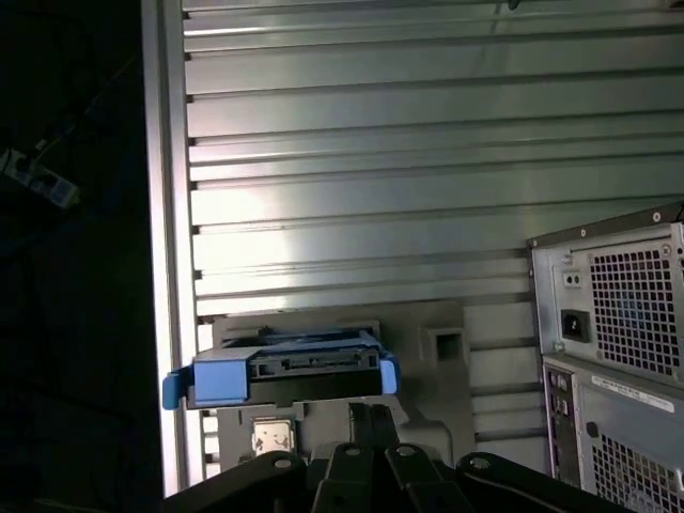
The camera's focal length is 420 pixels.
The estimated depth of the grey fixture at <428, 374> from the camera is 14.3 in.
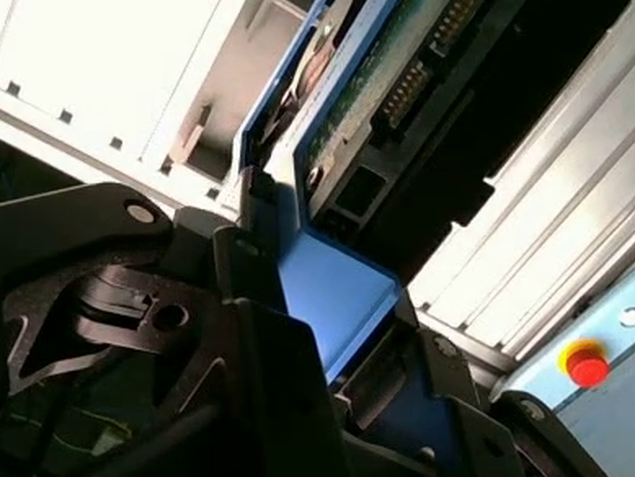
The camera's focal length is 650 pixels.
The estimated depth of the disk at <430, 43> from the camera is 4.9 in.
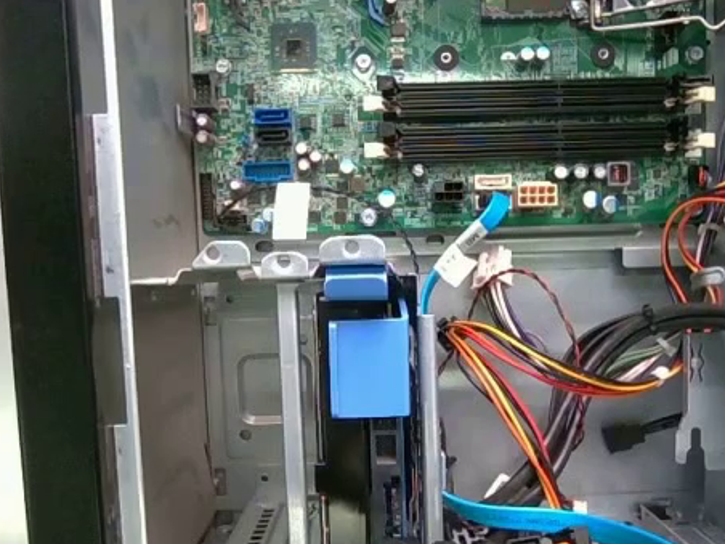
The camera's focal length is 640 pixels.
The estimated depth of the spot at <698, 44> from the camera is 12.0 in.
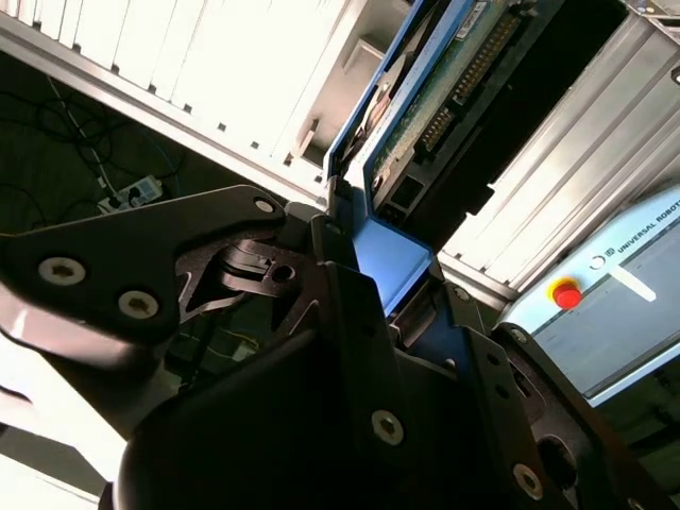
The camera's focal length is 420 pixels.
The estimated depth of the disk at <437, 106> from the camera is 4.8 in.
